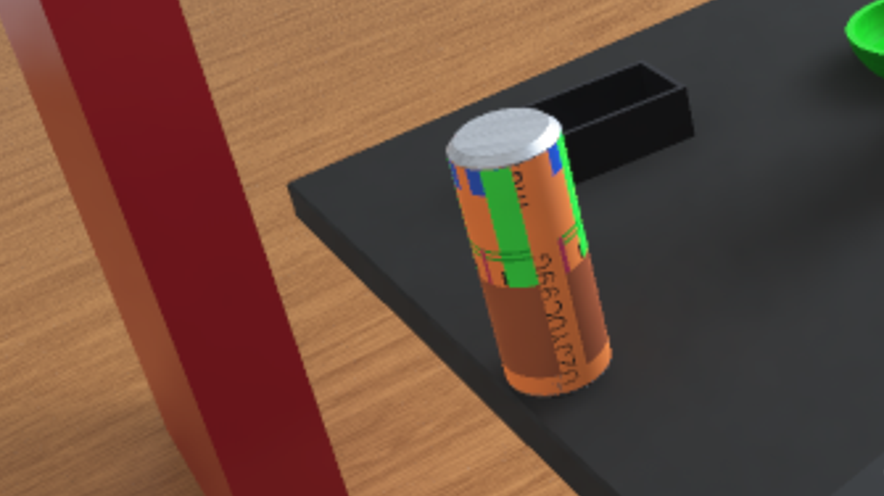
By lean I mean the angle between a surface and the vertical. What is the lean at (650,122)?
0 degrees.

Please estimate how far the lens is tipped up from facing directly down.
61 degrees.

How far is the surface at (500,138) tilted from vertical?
90 degrees.

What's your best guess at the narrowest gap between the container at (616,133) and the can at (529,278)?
0.154 meters.

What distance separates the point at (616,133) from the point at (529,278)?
0.234 meters.

